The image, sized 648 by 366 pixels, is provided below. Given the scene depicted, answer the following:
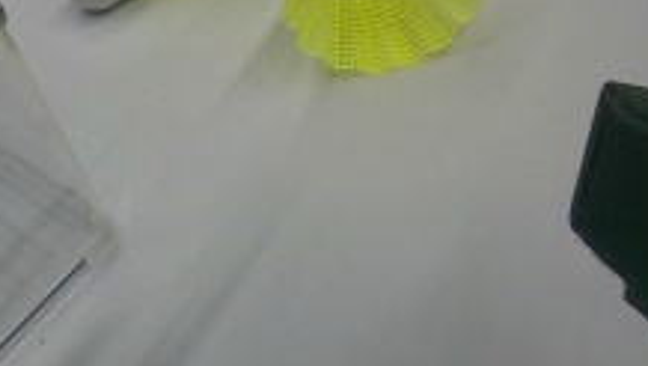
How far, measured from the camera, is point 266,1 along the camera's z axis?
0.25 m

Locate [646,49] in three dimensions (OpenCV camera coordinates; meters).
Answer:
(0.096, -0.041, 0.208)

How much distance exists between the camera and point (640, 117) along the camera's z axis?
0.268 ft

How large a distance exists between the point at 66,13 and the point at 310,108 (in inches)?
4.96

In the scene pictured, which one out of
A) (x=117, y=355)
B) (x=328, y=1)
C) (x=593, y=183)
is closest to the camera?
(x=593, y=183)

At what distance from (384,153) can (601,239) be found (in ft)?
0.34

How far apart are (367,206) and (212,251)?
4.4cm

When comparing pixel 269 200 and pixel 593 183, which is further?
pixel 269 200

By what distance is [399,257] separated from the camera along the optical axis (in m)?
0.17

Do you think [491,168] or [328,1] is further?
[328,1]

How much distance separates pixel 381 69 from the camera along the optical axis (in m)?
0.21

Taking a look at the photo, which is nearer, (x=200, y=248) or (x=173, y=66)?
(x=200, y=248)

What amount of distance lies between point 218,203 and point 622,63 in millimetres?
128

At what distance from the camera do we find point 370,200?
0.599ft

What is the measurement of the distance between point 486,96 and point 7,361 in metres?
0.15

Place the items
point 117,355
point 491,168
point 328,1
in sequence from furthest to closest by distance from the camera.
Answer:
point 328,1, point 491,168, point 117,355

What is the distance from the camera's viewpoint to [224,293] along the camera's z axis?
0.553ft

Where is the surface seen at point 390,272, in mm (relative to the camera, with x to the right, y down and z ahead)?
(16, 22, 168)

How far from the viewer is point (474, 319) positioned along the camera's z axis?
0.16 metres

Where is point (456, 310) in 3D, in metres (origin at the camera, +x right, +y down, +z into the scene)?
(0.030, 0.030, 0.161)

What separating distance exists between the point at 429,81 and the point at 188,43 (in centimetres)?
9.0

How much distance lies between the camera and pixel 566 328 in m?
0.16

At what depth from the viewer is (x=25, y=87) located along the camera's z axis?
0.445 feet
